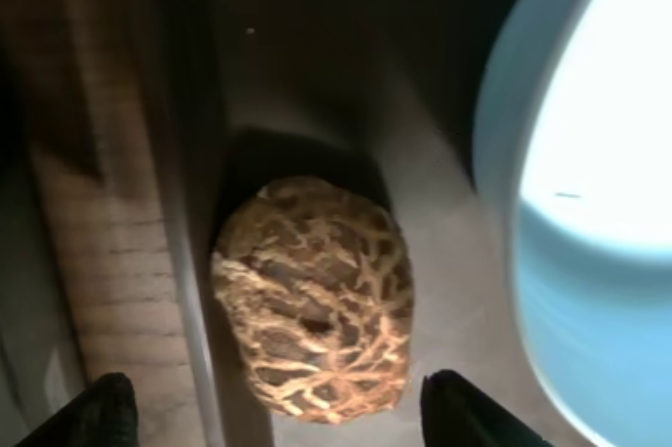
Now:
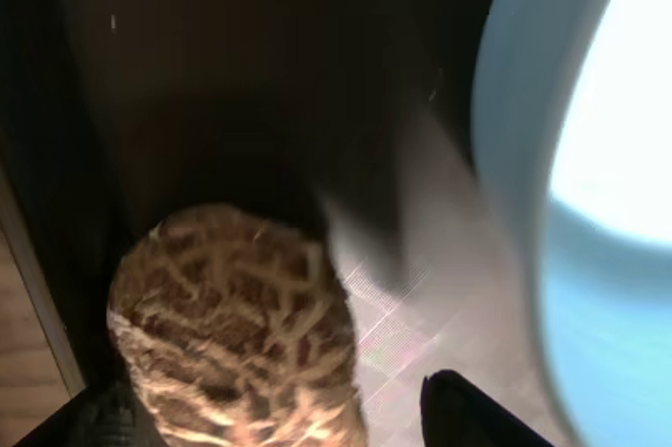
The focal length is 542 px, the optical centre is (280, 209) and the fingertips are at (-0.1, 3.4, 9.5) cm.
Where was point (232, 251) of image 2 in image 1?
[329, 209]
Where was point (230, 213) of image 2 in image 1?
[321, 181]
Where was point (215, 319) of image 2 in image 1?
[318, 263]
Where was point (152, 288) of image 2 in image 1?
[268, 236]
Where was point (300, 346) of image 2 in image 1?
[383, 283]
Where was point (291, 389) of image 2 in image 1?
[377, 318]
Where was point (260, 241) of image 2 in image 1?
[349, 202]
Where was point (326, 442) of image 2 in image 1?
[394, 365]
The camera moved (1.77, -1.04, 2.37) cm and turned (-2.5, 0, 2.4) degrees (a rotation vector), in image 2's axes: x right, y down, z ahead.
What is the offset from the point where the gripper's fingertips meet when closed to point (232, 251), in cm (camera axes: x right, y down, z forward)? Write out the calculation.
In image 1: (329, 209)
Lens distortion: small
Without the rotation = (329, 209) rotated by (2.5, 0, -2.4) degrees = (329, 183)
Parallax in x = 329 − 232 = 97 px
Pixels from centre = 329 − 280 = 49 px
Depth = (focal length × move right − pixels from centre × move ahead) / parallax = (542 × 1.77 − 49 × 2.37) / 97 = (959.34 − 116.13) / 97 = 843.21 / 97 = 8.7 cm
Right of the camera = (x − centre x) × depth / focal length = (232 − 280) × 8.7 / 542 = -0.8 cm
Down from the camera = (y − centre y) × depth / focal length = (251 − 209) × 8.7 / 542 = 0.7 cm
From the fingertips = (right, down, depth) − fingertips = (-0.8, 0.7, 8.7) − (-0.1, 3.4, 9.5) = (-0.7, -2.7, -0.8) cm
Between the fingers? no
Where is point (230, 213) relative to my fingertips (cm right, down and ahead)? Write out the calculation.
In image 1: (321, 181)
Lens distortion: small
Without the rotation = (321, 181) rotated by (2.5, 0, -2.4) degrees = (319, 156)
Parallax in x = 319 − 230 = 89 px
Pixels from centre = 319 − 280 = 39 px
Depth = (focal length × move right − pixels from centre × move ahead) / parallax = (542 × 1.77 − 39 × 2.37) / 89 = (959.34 − 92.43) / 89 = 866.91 / 89 = 9.7 cm
Right of the camera = (x − centre x) × depth / focal length = (230 − 280) × 9.7 / 542 = -0.9 cm
Down from the camera = (y − centre y) × depth / focal length = (213 − 209) × 9.7 / 542 = 0.1 cm
From the fingertips = (right, down, depth) − fingertips = (-0.9, 0.1, 9.7) − (-0.1, 3.4, 9.5) = (-0.8, -3.3, 0.2) cm
Between the fingers? no
